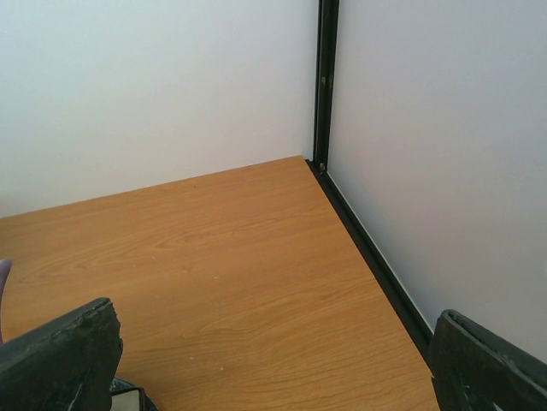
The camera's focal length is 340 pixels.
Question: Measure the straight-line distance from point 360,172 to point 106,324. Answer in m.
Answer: 0.618 meters

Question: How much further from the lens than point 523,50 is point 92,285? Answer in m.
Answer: 0.274 meters

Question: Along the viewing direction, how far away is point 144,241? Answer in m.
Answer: 0.640 meters

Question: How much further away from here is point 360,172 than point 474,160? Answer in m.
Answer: 0.284 meters

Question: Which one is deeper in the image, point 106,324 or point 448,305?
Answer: point 448,305

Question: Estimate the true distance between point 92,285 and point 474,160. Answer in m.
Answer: 0.604 meters

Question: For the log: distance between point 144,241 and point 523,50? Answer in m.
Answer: 0.620 meters

